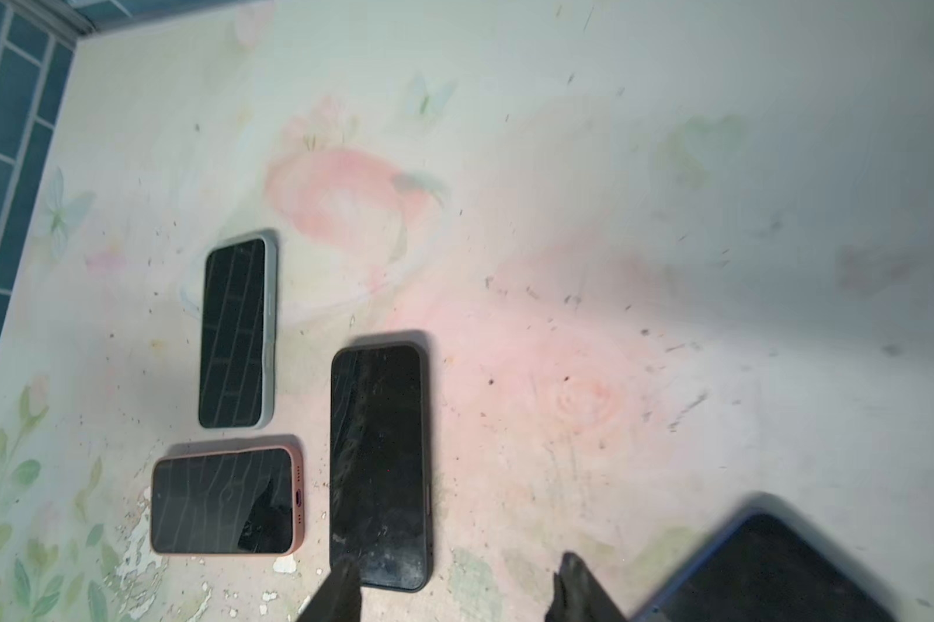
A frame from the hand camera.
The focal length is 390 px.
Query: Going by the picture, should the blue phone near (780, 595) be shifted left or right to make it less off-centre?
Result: left
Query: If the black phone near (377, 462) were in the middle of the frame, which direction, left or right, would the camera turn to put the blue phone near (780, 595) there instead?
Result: right
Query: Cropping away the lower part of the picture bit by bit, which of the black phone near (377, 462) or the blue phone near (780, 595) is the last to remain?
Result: the black phone
